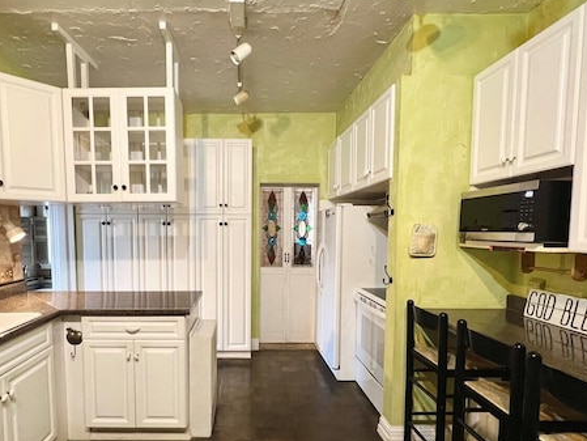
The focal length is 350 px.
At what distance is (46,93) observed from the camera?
7.13 feet

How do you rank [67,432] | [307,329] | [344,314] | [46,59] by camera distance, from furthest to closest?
1. [307,329]
2. [344,314]
3. [46,59]
4. [67,432]

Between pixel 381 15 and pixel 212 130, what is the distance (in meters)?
2.19

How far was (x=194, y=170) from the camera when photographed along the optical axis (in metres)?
3.61

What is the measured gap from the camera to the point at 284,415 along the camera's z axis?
8.39ft

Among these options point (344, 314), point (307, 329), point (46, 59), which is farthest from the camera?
point (307, 329)

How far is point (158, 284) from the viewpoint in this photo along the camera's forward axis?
3.50 m

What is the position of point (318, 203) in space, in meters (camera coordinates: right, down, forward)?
(0.26, -0.18, 4.20)

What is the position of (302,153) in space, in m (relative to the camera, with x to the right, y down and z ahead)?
(0.07, -0.73, 4.08)

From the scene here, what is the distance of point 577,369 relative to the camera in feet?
4.29

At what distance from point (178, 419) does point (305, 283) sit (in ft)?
7.91

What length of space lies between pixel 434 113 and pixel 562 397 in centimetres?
163

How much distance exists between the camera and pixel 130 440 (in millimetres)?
2088

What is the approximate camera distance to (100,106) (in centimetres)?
235

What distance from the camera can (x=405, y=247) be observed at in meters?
2.30

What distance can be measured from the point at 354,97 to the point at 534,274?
2047 millimetres

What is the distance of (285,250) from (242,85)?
193 centimetres

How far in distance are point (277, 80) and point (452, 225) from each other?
186 cm

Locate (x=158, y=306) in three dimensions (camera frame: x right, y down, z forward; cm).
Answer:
(-88, 56, 212)

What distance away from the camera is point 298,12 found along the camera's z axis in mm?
2180

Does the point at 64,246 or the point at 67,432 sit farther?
the point at 64,246

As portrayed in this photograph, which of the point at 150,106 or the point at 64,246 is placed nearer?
the point at 150,106
